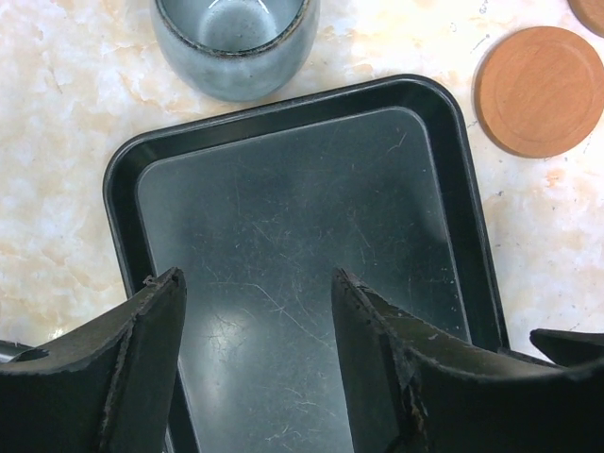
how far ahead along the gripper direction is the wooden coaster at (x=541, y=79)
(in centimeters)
17.9

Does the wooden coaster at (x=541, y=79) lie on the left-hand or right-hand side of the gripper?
right

